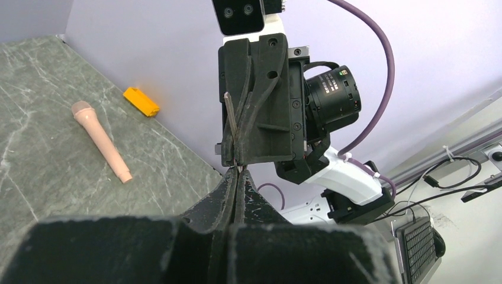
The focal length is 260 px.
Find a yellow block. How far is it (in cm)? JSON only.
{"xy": [135, 96], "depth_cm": 77.5}
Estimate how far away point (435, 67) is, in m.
0.62
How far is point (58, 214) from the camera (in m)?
0.50
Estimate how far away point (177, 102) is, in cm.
80.6
